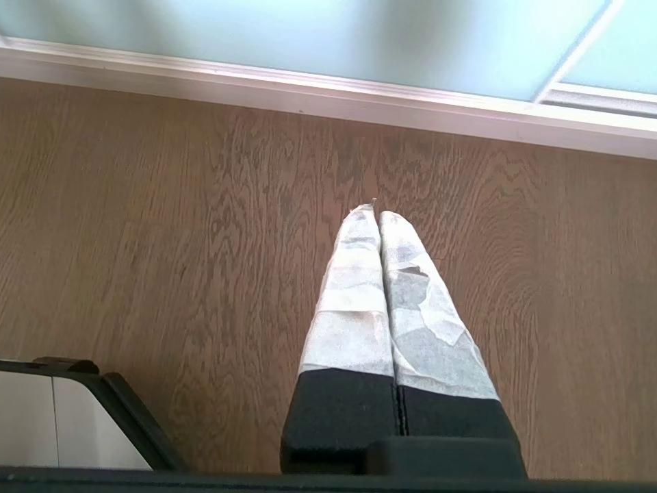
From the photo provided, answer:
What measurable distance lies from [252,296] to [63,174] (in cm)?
37.7

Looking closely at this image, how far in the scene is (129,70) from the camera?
0.718 meters

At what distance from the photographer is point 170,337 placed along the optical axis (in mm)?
670

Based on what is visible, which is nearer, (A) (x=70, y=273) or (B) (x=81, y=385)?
(B) (x=81, y=385)

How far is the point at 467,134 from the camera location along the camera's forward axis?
76.4 cm

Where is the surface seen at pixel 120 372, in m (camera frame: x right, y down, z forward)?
(-0.308, 0.186, 0.655)

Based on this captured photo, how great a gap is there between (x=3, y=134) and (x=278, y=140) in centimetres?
46.0

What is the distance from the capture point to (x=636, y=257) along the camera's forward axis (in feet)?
2.393

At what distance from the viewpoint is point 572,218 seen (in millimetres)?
737

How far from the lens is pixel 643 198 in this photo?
74.9 cm

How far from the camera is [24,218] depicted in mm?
706

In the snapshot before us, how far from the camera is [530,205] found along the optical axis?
2.424 feet

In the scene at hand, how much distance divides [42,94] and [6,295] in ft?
1.144

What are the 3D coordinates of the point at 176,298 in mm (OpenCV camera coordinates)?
(-235, 81, 684)

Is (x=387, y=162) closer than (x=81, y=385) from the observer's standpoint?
No

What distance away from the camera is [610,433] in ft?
2.198

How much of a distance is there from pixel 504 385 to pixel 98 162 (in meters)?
0.746

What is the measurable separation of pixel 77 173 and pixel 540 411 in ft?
2.731

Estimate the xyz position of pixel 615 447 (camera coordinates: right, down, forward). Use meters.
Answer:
(0.443, 0.310, 0.665)

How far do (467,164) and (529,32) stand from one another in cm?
24.4

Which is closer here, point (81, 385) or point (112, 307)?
point (81, 385)
